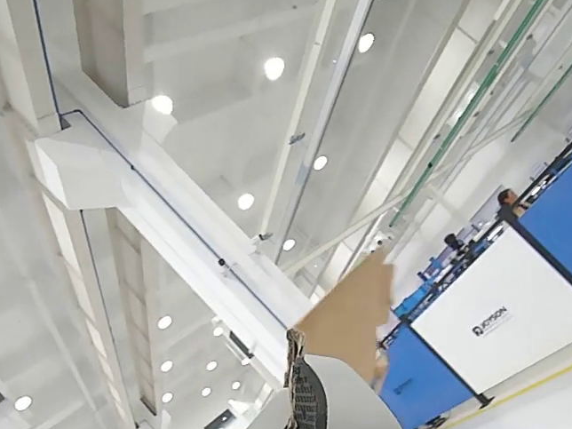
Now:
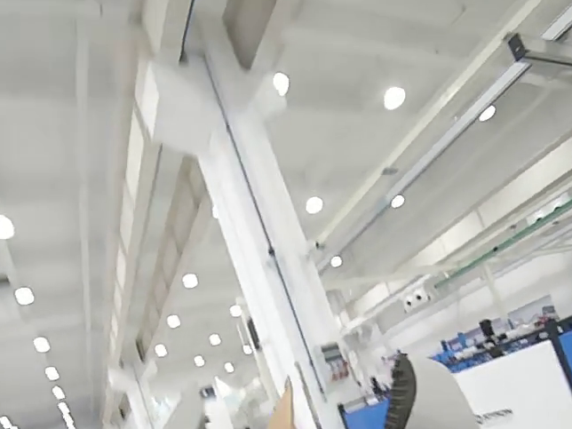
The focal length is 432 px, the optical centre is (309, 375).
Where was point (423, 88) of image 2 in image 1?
[296, 47]
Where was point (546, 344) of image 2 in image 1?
[508, 231]
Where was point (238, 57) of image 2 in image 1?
[113, 98]
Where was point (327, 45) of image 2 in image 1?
[188, 48]
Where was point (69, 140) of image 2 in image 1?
out of view
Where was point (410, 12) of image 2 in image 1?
out of view
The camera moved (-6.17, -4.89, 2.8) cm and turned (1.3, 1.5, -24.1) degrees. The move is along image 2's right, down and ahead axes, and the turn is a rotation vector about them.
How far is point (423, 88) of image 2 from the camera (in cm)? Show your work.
In image 1: (296, 47)
Lens distortion: too large to triangulate
Estimated depth ~ 406.4 cm
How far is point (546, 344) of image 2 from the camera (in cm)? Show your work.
In image 1: (508, 231)
Lens distortion: too large to triangulate
Estimated depth ~ 284.1 cm
